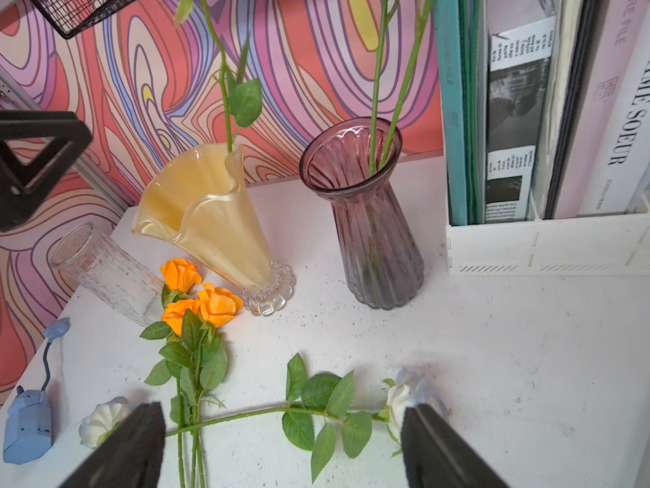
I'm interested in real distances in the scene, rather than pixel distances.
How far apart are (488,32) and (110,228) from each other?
0.948 m

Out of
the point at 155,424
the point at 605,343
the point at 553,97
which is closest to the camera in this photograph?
the point at 155,424

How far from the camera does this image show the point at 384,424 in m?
0.363

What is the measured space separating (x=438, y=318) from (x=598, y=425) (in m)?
0.158

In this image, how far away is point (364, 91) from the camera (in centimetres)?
55.8

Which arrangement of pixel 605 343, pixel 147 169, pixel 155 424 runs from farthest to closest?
1. pixel 147 169
2. pixel 605 343
3. pixel 155 424

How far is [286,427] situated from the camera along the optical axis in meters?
0.382

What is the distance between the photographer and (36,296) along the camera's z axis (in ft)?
2.175

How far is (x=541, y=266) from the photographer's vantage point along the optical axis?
391 mm

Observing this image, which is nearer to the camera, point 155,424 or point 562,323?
point 155,424

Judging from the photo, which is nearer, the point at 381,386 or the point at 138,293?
the point at 381,386

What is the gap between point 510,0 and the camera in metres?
0.280

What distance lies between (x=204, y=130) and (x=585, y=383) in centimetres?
70.3

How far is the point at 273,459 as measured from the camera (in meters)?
0.372

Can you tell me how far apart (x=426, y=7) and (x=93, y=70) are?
669 mm

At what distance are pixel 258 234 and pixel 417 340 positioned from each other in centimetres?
23.5

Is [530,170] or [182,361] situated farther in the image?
[182,361]

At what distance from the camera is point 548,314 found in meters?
0.383

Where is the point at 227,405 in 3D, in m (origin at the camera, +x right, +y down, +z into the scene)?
(-0.136, 0.208, 0.426)

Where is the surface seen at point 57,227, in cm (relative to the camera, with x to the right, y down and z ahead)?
(-66.2, -3.9, 71.1)

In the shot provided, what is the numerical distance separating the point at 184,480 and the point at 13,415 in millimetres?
327

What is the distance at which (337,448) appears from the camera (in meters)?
0.362

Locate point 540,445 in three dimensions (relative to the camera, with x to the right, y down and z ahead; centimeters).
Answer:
(19.6, 17.3, 31.9)
